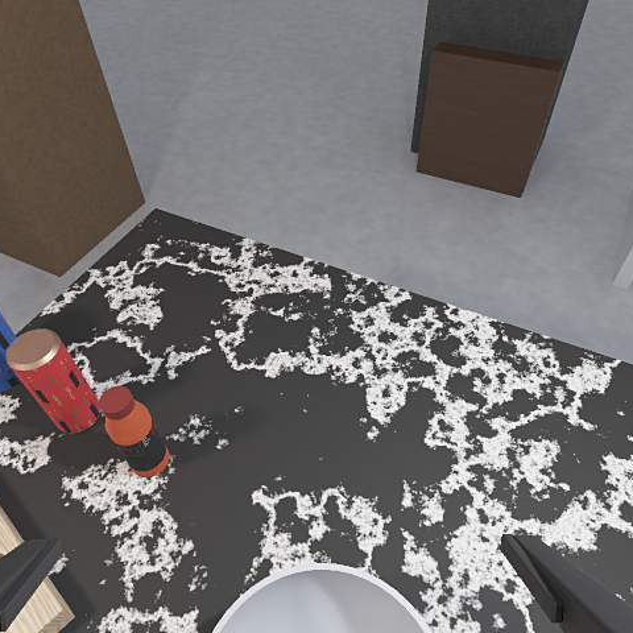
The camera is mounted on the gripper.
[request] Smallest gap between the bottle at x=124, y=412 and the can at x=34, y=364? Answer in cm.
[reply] Roughly 6.5 centimetres.
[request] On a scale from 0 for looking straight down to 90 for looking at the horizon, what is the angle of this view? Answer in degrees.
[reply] Roughly 41 deg.
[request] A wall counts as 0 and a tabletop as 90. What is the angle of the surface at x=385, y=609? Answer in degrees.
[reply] Roughly 18 deg.
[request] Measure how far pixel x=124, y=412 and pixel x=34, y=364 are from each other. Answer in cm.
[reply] Roughly 10.9 centimetres.
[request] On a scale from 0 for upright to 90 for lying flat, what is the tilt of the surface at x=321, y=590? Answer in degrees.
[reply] Roughly 21 deg.
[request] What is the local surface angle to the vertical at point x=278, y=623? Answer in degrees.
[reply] Roughly 32 deg.
